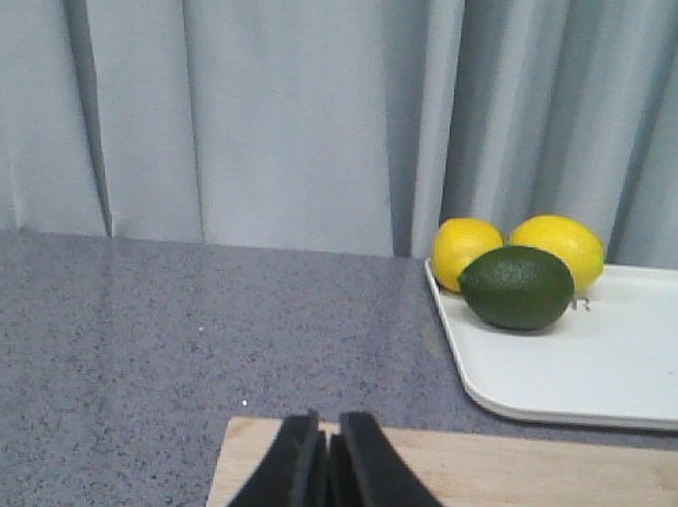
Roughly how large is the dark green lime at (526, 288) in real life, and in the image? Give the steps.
Actual span ~ 8.3 cm
Edges: (461, 288), (573, 288)
Apparent span = 573 - 461 = 112 px
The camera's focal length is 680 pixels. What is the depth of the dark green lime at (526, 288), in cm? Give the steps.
Distance from the camera = focal length * actual span / apparent span = 680 * 8.3 / 112 = 50.4 cm
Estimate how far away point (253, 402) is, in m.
0.422
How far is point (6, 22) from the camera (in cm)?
56.6
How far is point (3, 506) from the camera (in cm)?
32.6
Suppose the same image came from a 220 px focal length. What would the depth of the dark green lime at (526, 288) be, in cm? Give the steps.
Distance from the camera = focal length * actual span / apparent span = 220 * 8.3 / 112 = 16.3 cm
